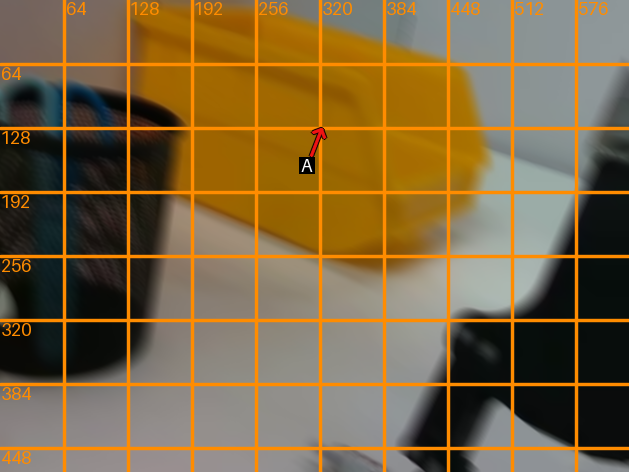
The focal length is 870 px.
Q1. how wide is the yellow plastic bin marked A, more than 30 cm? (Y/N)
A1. N

